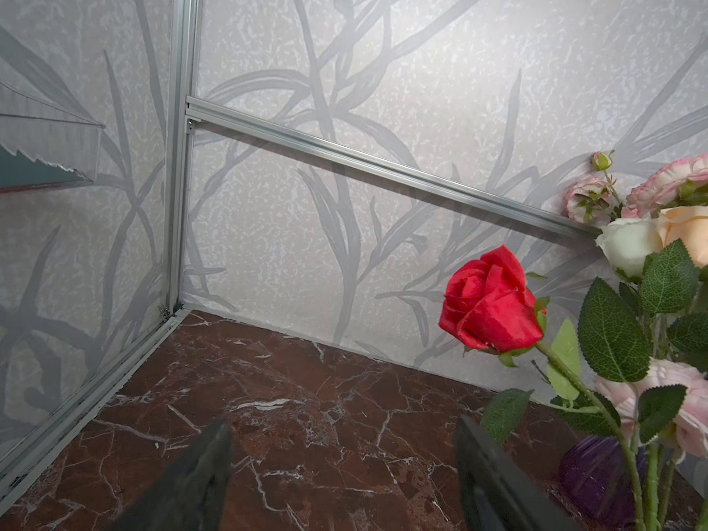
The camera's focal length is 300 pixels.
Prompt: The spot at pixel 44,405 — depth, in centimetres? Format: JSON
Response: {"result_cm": 41.5}

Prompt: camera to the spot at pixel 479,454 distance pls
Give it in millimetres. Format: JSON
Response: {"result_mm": 78}

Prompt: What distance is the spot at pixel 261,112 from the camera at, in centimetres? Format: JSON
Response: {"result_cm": 54.7}

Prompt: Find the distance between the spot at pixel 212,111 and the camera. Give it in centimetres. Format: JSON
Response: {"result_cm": 52.3}

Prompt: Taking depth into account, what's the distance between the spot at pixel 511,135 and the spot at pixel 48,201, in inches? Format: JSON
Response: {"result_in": 28.2}

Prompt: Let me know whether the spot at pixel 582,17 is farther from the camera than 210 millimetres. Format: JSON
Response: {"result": true}

